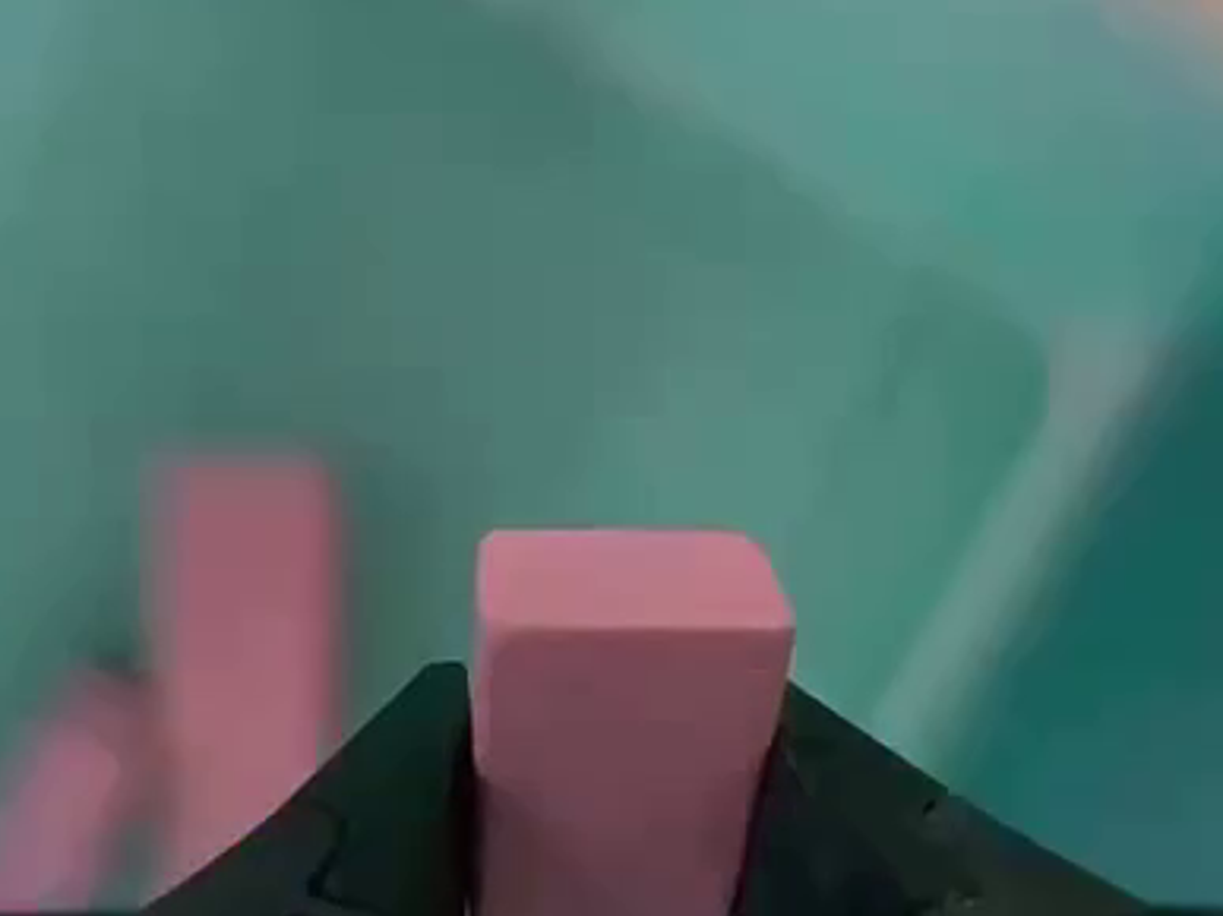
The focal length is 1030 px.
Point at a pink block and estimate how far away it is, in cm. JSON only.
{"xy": [636, 623], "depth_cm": 7.6}
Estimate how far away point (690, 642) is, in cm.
7.7
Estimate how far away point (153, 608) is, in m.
0.160
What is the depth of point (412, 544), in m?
0.165
